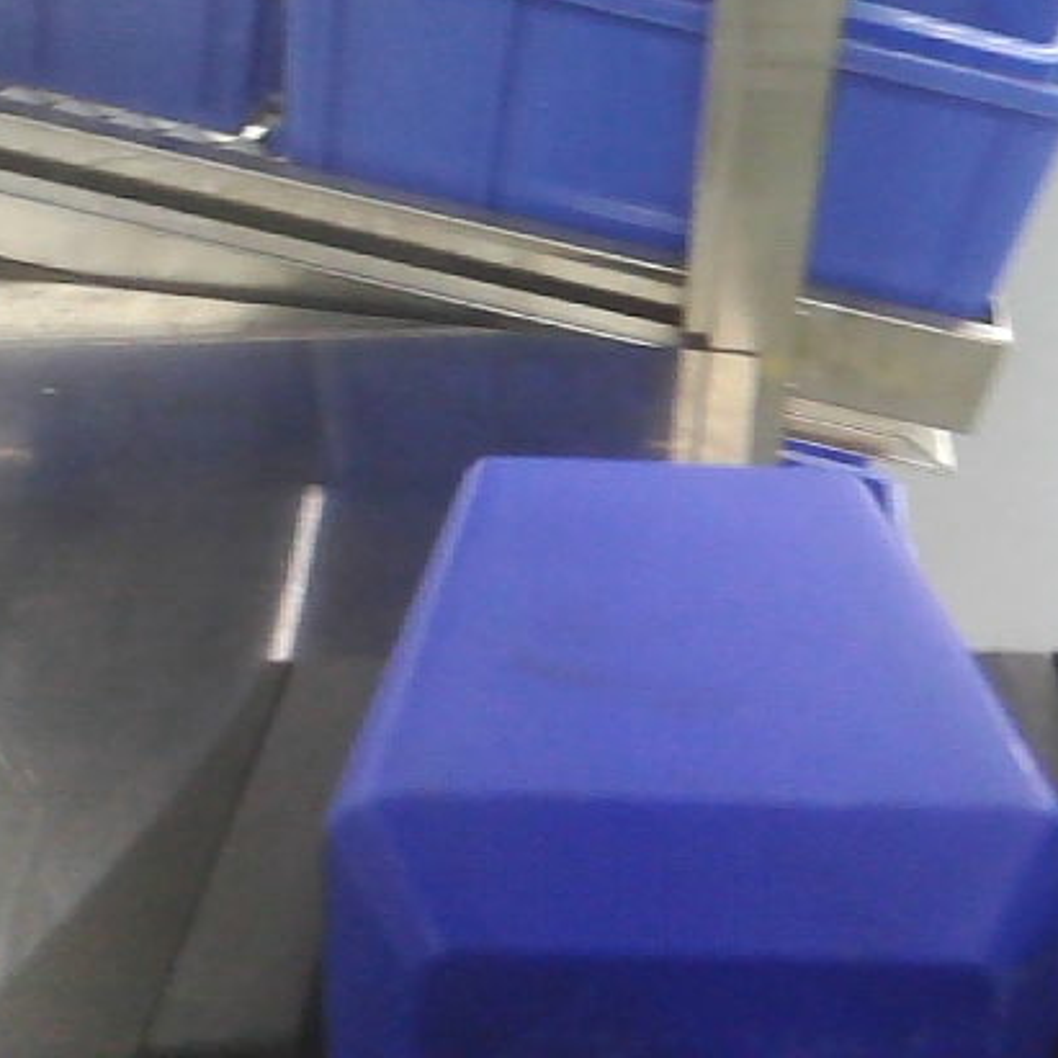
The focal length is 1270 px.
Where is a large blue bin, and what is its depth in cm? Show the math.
Location: (691, 794)
Edge pixels: (351, 759), (1030, 759)
Size in the image = 1030 - 351 = 679 px
Actual size ≈ 3.8 cm
Distance = focal length * actual size / size in the image = 1270 * 3.8 / 679 = 7.1 cm
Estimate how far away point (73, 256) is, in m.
0.671
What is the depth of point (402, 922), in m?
0.066
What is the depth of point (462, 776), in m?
0.070
